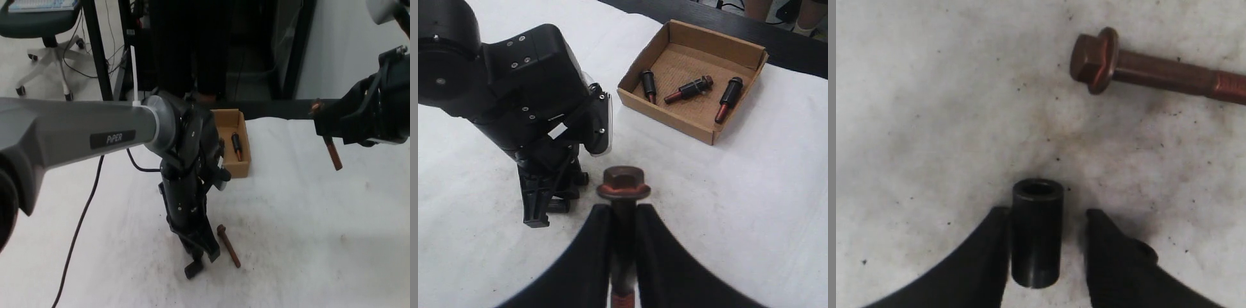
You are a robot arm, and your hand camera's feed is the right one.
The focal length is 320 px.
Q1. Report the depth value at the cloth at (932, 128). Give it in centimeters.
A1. about 10.7 cm

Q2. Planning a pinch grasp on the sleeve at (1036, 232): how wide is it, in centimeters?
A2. about 1.7 cm

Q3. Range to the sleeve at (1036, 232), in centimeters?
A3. about 10.1 cm

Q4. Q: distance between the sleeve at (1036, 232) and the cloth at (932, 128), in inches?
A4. about 1.9 in

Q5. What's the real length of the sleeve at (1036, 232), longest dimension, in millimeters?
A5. about 37 mm

